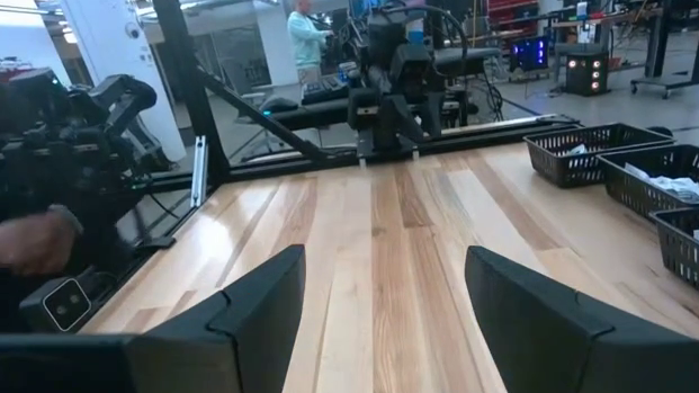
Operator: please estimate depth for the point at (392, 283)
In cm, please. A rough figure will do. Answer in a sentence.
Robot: The z-distance from the camera to the point at (392, 283) is 37 cm.
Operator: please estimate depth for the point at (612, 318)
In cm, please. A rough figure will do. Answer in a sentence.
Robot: The z-distance from the camera to the point at (612, 318) is 6 cm.
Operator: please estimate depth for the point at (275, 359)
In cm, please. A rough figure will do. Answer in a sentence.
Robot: The z-distance from the camera to the point at (275, 359) is 8 cm.
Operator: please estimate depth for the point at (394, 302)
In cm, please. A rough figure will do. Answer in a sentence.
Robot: The z-distance from the camera to the point at (394, 302) is 34 cm.
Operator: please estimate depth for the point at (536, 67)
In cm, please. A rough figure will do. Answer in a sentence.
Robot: The z-distance from the camera to the point at (536, 67) is 443 cm.
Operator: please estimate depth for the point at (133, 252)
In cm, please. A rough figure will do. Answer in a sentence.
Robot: The z-distance from the camera to the point at (133, 252) is 50 cm.
